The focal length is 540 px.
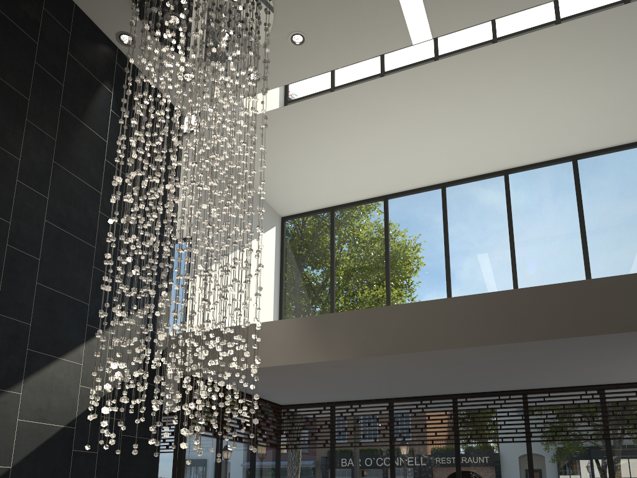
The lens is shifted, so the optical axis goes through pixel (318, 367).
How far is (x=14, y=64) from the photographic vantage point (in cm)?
433

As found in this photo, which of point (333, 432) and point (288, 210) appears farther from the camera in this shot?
point (288, 210)

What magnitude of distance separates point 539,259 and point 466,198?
1.40m

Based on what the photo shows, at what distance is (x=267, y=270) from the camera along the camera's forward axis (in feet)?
26.9

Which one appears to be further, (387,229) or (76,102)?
(387,229)

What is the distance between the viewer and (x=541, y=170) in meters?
7.32

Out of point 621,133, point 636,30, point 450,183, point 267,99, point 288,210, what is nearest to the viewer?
point 636,30

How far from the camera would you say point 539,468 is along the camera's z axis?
257 inches

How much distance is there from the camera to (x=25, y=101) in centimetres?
440

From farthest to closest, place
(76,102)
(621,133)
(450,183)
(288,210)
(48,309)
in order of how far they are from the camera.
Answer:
(288,210) → (450,183) → (621,133) → (76,102) → (48,309)

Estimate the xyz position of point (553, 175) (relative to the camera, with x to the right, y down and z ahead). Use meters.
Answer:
(3.18, -2.59, 7.24)

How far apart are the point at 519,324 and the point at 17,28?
4.87m

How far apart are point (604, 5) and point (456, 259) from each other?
3213mm

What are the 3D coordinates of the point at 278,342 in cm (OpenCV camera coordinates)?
(-42, -27, 564)

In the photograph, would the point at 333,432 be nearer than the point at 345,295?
Yes

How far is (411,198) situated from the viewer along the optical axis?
26.2ft

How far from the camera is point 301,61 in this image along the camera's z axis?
5.66 meters

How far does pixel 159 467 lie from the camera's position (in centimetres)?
554

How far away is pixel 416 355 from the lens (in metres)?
5.14

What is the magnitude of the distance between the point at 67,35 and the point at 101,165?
113cm

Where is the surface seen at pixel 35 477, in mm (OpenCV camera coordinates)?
(-2210, 853, 4193)

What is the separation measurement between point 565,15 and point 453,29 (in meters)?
1.04

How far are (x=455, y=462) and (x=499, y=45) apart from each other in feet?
15.5
